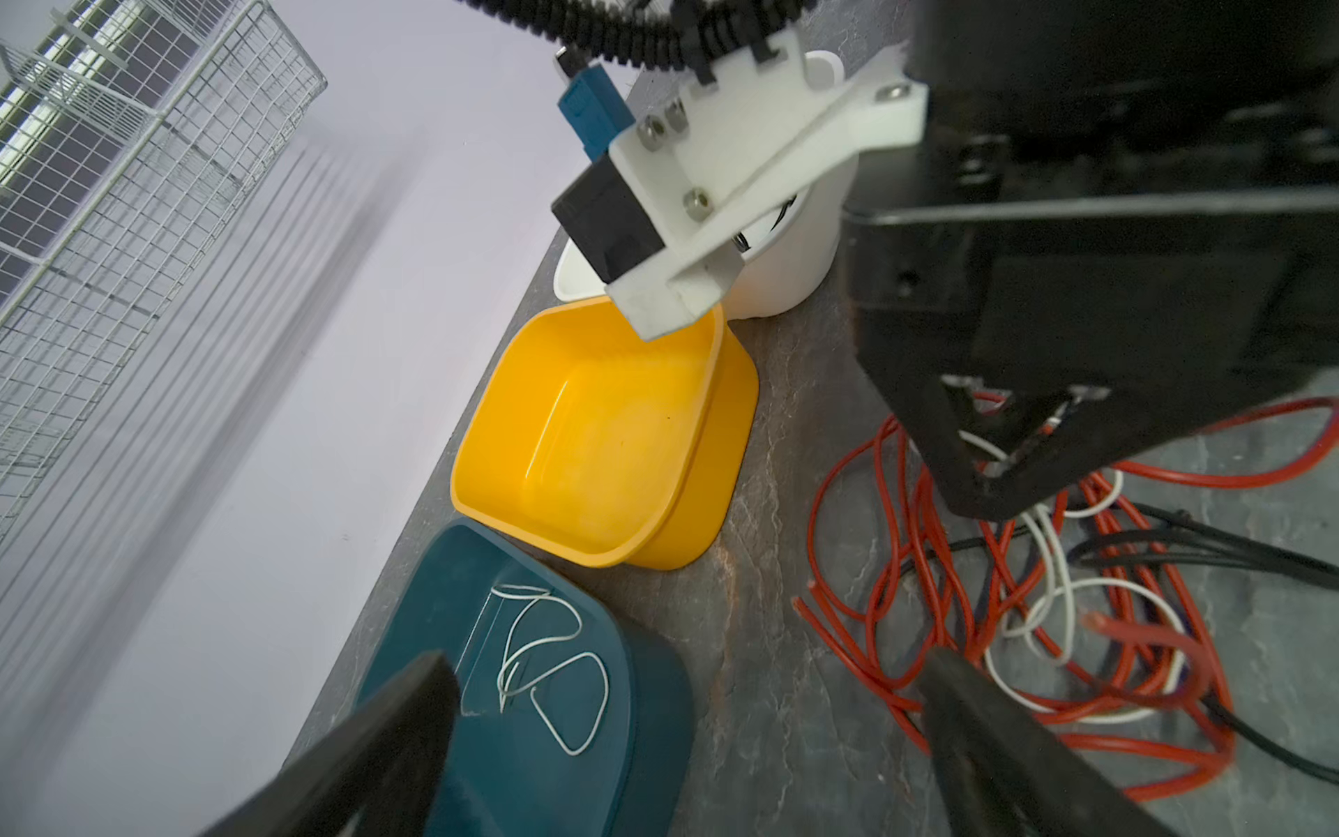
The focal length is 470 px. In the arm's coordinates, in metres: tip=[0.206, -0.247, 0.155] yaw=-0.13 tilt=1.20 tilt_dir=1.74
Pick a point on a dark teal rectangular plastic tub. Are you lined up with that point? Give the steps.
Dark teal rectangular plastic tub: pixel (518, 789)
Where the gripper would land if it went straight down: (897, 729)
Error right in the picture: about -0.229 m
Error up in the picture: about -0.018 m
Picture right, in the arm's axes = (cos(yaw), sin(yaw)) = (cos(-0.13), sin(-0.13)) = (0.992, -0.130)
Picture up, in the arm's axes = (-sin(yaw), cos(yaw)) = (0.130, 0.992)
Move = error right * picture right + error up * picture up = -0.229 * (0.992, -0.130) + (-0.018) * (0.130, 0.992) = (-0.230, 0.012) m
New position = tip + move = (0.206, -0.247) + (-0.230, 0.012) = (-0.024, -0.235) m
Length of the move = sqrt((-0.230)^2 + 0.012^2) = 0.230 m
Lined up (within 0.02 m)? 0.230 >= 0.02, so no
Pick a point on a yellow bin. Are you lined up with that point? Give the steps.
Yellow bin: pixel (607, 437)
Where the gripper would land if it went straight down: (897, 729)
Error right in the picture: about -0.168 m
Error up in the picture: about 0.192 m
Picture right, in the arm's axes = (cos(yaw), sin(yaw)) = (cos(-0.13), sin(-0.13)) = (0.992, -0.130)
Picture up, in the arm's axes = (-sin(yaw), cos(yaw)) = (0.130, 0.992)
Move = error right * picture right + error up * picture up = -0.168 * (0.992, -0.130) + 0.192 * (0.130, 0.992) = (-0.142, 0.212) m
New position = tip + move = (0.206, -0.247) + (-0.142, 0.212) = (0.064, -0.035) m
Length of the move = sqrt((-0.142)^2 + 0.212^2) = 0.255 m
Lined up (within 0.02 m)? 0.255 >= 0.02, so no
